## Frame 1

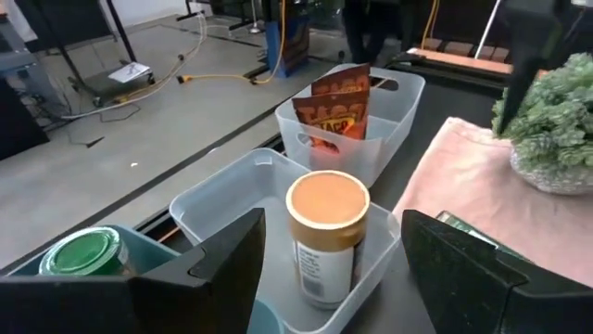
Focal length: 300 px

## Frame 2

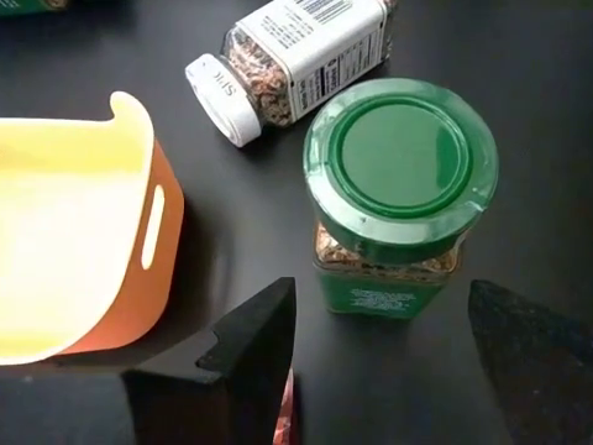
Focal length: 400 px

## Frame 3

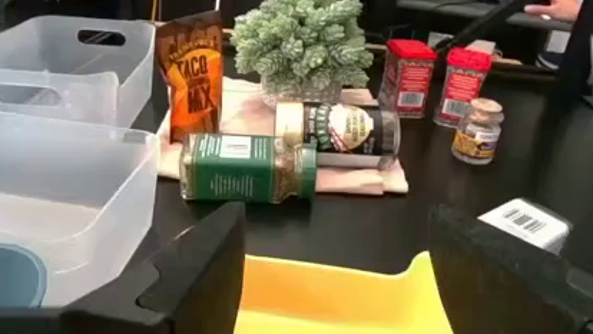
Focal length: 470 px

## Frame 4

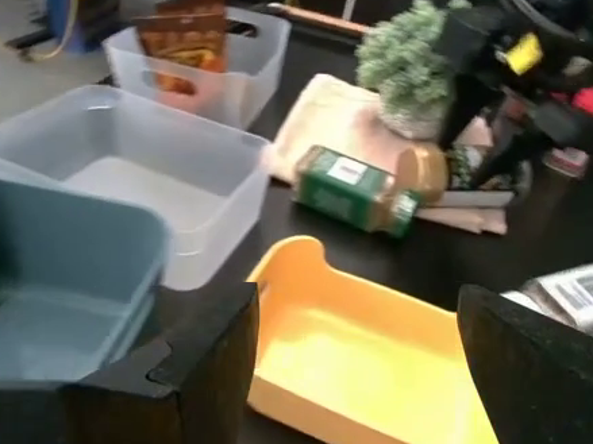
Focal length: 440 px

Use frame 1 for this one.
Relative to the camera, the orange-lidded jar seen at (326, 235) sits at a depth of 0.6 feet.
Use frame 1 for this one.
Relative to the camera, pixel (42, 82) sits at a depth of 7.6 feet.
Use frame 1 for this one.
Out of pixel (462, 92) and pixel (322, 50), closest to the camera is pixel (462, 92).
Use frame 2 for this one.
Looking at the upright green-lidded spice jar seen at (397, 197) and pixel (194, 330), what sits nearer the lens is the upright green-lidded spice jar seen at (397, 197).
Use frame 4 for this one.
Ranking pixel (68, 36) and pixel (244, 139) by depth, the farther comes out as pixel (68, 36).
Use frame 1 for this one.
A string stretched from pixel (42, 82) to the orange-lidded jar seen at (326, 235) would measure 9.9 feet.
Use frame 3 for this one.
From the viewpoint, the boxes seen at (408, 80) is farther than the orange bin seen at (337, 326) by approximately 0.9 feet.
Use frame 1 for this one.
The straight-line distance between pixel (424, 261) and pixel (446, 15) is 9.8 feet.
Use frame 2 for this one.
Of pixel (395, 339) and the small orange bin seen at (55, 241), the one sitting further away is the small orange bin seen at (55, 241).
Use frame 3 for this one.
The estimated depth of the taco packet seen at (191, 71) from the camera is 1.4 feet.
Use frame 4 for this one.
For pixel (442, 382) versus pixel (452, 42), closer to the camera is pixel (442, 382).
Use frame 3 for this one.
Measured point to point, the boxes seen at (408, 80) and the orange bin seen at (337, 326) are 1.2 feet apart.
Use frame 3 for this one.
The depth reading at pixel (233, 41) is 1.6 feet.
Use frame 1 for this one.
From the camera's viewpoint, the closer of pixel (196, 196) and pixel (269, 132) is pixel (196, 196).
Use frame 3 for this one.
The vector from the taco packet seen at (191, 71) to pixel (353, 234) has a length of 0.7 feet.
